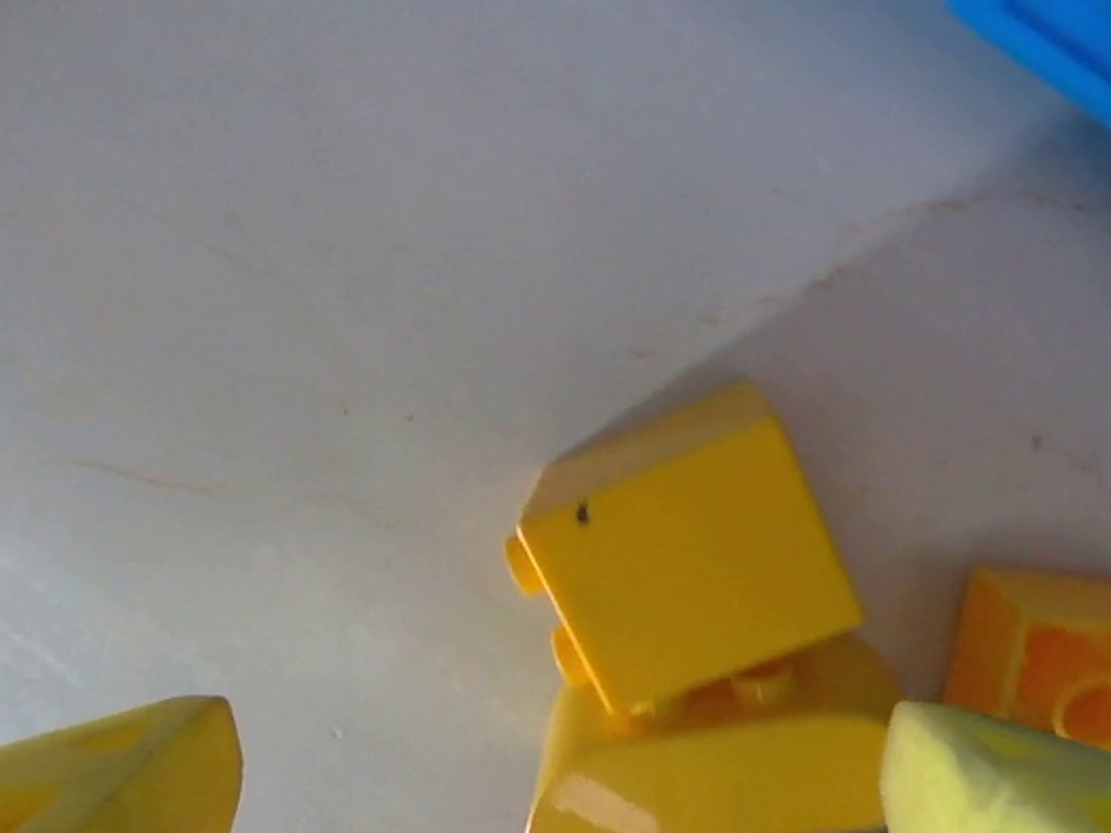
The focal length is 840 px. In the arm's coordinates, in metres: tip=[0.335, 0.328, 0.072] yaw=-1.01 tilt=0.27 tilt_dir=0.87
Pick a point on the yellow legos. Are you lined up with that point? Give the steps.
Yellow legos: pixel (693, 547)
Where the gripper would land: (576, 642)
Gap right in the image ~ 0.015 m
Gap up in the image ~ 0.015 m
Image right, in the arm's axes = (cos(yaw), sin(yaw)) = (cos(-1.01), sin(-1.01)) = (0.532, -0.847)
Image up, in the arm's axes = (-sin(yaw), cos(yaw)) = (0.847, 0.532)
Move = gap right * image right + gap up * image up = 0.015 * (0.532, -0.847) + 0.015 * (0.847, 0.532) = (0.021, -0.005) m
Goal = tip + move = (0.335, 0.328) + (0.021, -0.005) = (0.356, 0.323) m
Length of the move = sqrt(0.021**2 + (-0.005)**2) = 0.022 m
Lined up (within 0.02 m)? 0.022 >= 0.02, so no
